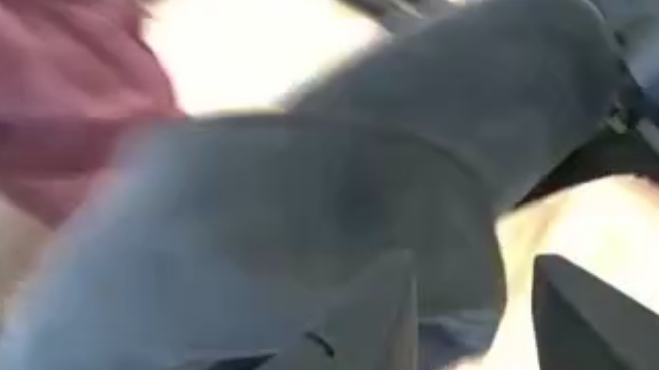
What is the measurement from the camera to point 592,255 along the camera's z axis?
53.8cm

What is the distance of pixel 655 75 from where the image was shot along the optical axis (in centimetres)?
22.7

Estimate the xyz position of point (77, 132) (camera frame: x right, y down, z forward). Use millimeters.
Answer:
(-146, -31, 413)

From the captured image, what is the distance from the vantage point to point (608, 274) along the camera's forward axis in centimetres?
52.8

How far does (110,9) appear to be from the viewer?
44.6cm

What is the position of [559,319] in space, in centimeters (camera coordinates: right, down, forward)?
(3.1, 1.8, 8.7)

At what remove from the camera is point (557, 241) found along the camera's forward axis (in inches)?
21.35

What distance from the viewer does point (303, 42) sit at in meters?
0.657

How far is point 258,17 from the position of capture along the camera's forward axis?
26.28 inches

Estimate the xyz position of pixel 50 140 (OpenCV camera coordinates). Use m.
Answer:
(-0.158, -0.026, 0.407)

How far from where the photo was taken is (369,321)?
0.079 metres

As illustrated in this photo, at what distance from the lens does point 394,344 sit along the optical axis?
76mm
